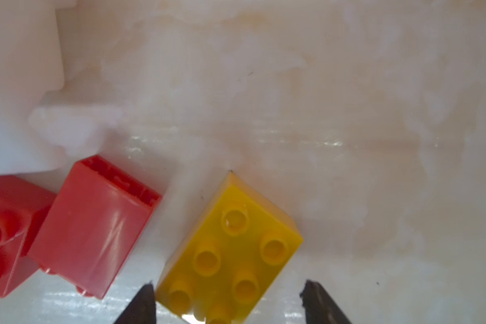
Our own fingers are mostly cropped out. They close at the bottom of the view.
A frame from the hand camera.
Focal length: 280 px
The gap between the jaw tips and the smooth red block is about 0.053 m.
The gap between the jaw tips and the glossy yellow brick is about 0.015 m.
